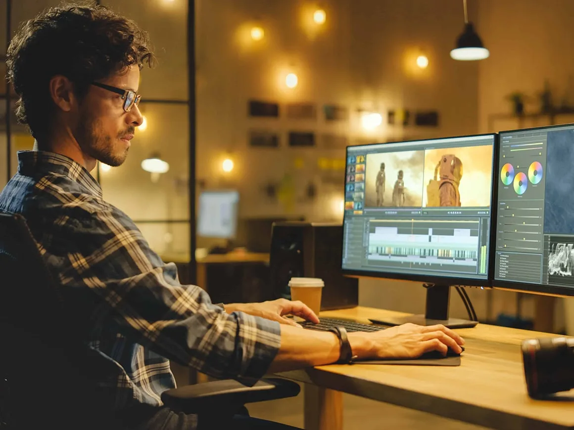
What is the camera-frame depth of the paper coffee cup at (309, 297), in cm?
186.4
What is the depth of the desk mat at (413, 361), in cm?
131.7
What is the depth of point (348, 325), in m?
1.61
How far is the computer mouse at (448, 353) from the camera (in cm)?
136.0
